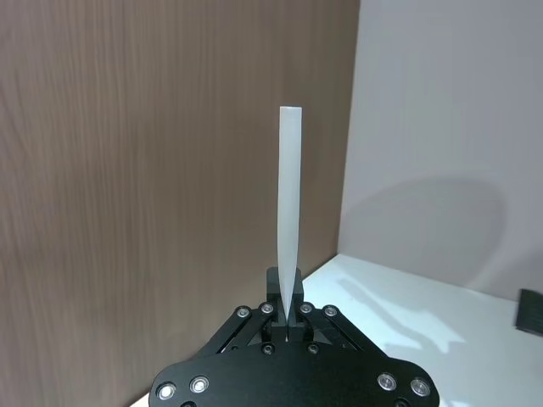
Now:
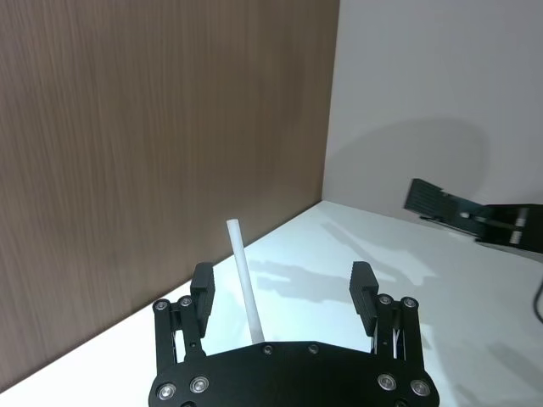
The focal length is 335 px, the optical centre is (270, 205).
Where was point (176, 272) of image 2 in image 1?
[198, 336]
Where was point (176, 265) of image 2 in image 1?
[198, 329]
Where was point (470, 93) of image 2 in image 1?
[486, 155]
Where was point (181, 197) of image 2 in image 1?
[208, 260]
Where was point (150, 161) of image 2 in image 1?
[181, 227]
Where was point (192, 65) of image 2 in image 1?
[224, 134]
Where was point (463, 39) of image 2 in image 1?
[477, 105]
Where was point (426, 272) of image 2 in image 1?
[452, 337]
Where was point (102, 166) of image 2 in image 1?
[137, 235]
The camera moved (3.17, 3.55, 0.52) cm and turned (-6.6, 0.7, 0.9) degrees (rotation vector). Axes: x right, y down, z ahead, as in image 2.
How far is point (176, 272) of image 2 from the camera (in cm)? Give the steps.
Same point in image 1: (198, 336)
Lens distortion: small
Corrected for the turn = (198, 336) rotated by (6.6, -0.7, -0.9) degrees = (198, 295)
Parallax in y = 295 − 272 = 23 px
Pixels from centre = 295 − 205 = 90 px
Depth = (focal length × move down − pixels from centre × move ahead) ÷ parallax = (335 × 3.55 − 90 × 0.52) ÷ 23 = (1189.25 − 46.8) ÷ 23 = 1142.45 ÷ 23 = 49.7 cm
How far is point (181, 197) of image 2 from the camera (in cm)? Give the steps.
Same point in image 1: (208, 260)
Lens distortion: small
Corrected for the turn = (208, 260) rotated by (6.6, -0.7, -0.9) degrees = (205, 222)
Parallax in y = 222 − 197 = 25 px
Pixels from centre = 222 − 205 = 17 px
Depth = (focal length × move down − pixels from centre × move ahead) ÷ parallax = (335 × 3.55 − 17 × 0.52) ÷ 25 = (1189.25 − 8.84) ÷ 25 = 1180.41 ÷ 25 = 47.2 cm
